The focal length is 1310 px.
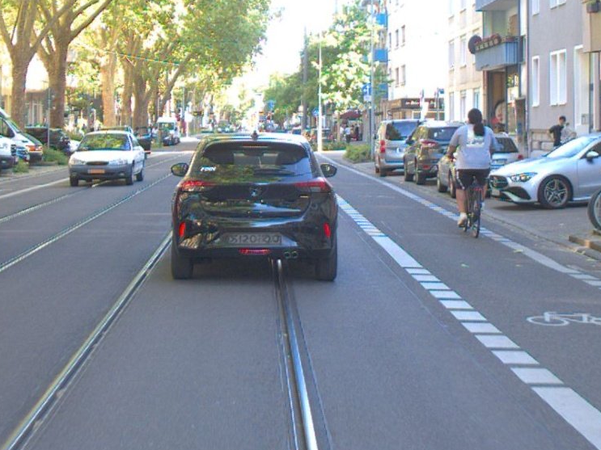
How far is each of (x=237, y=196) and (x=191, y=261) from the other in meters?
0.81

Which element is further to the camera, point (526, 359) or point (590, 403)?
point (526, 359)

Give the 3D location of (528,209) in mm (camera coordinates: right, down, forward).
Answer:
(4478, -287, 25791)

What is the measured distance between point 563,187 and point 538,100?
24.8 m

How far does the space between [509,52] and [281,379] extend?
155 ft

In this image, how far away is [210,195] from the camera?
40.9ft

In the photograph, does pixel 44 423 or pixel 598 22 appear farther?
pixel 598 22

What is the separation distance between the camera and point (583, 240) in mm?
19139

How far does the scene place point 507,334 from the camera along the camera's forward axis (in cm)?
1032

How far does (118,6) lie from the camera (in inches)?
3010

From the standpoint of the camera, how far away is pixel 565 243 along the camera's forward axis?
63.9ft

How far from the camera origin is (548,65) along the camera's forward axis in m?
47.6

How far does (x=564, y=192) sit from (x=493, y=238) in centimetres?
675

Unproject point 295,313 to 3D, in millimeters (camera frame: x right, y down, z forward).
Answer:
(-40, 676, 10556)

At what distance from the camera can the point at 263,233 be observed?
12.5 m

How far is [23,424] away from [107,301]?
4.72 meters

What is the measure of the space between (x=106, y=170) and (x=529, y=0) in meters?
22.3

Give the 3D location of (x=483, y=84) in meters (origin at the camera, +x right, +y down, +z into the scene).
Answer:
(8.60, -6.33, 61.39)

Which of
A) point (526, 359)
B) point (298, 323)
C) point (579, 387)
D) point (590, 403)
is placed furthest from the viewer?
point (298, 323)

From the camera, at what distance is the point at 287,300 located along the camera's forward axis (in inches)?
473

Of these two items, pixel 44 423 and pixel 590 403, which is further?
pixel 590 403

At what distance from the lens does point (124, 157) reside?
34.8 m

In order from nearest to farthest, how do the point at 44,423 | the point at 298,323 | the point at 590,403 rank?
the point at 44,423 < the point at 590,403 < the point at 298,323
